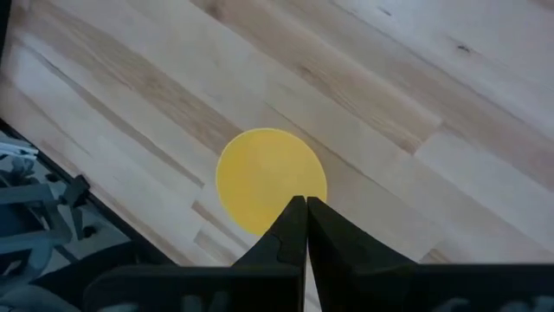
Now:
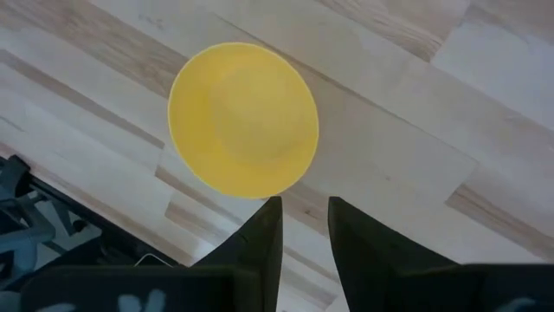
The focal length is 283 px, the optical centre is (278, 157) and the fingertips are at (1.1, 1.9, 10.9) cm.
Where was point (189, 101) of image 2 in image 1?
[233, 161]
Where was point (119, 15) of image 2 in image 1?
[188, 87]
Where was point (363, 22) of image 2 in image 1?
[366, 121]
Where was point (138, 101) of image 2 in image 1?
[190, 149]
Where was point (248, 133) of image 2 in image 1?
[273, 188]
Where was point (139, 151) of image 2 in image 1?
[183, 186]
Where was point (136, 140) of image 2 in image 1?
[181, 178]
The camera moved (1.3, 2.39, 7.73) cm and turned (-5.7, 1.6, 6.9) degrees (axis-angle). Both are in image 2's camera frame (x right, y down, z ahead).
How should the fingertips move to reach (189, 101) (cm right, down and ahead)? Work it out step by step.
Match in image 1: (233, 161)
Lens distortion: small
With the camera's turn undone = (233, 161) rotated by (5.7, -1.6, -6.9) degrees = (224, 139)
Disparity in y = 139 - 101 = 38 px
Pixels from centre = 139 - 157 = -18 px
Depth = (focal length × move down - pixels from centre × move ahead) / disparity = (283 × 2.39 - (-18) × 7.73) / 38 = (676.37 - (-139.14)) / 38 = 815.51 / 38 = 21.5 cm
Right of the camera = (x - centre x) × depth / focal length = (189 - 278) × 21.5 / 283 = -6.8 cm
Down from the camera = (y - centre y) × depth / focal length = (101 - 157) × 21.5 / 283 = -4.3 cm
From the fingertips = (right, down, depth) - fingertips = (-6.8, -4.3, 21.5) - (1.1, 1.9, 10.9) = (-7.9, -6.2, 10.6) cm
Between the fingers? no
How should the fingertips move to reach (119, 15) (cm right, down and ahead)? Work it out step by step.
Match in image 1: (188, 87)
Lens distortion: small
With the camera's turn undone = (188, 87) rotated by (5.7, -1.6, -6.9) degrees = (167, 68)
Disparity in y = 68 - 15 = 53 px
Pixels from centre = 68 - 157 = -89 px
Depth = (focal length × move down - pixels from centre × move ahead) / disparity = (283 × 2.39 - (-89) × 7.73) / 53 = (676.37 - (-687.97)) / 53 = 1364.34 / 53 = 25.7 cm
Right of the camera ≈ -14.6 cm
Down from the camera ≈ -13.1 cm
From the fingertips = (right, down, depth) - fingertips = (-14.6, -13.1, 25.7) - (1.1, 1.9, 10.9) = (-15.7, -15.0, 14.8) cm
Between the fingers? no
